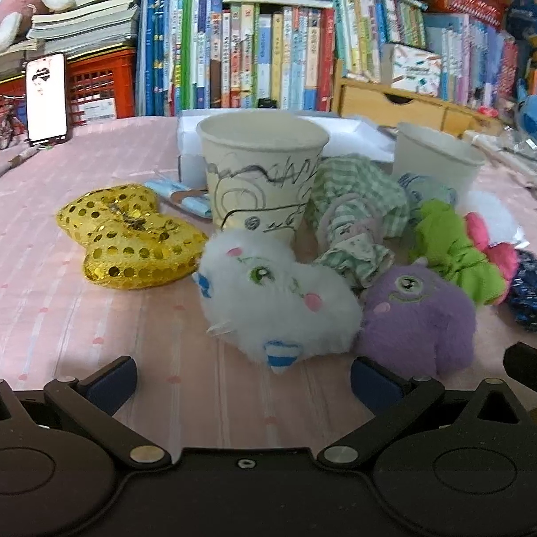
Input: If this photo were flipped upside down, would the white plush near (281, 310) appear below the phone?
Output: No.
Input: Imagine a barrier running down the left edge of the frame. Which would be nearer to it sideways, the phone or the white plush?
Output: The phone.
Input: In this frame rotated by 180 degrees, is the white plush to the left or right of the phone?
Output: Left.
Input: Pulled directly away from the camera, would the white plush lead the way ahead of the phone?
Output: No.
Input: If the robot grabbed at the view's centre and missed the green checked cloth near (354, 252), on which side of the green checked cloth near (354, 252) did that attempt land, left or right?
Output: Left.
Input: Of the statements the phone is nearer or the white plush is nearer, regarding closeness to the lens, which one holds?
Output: The white plush is nearer.
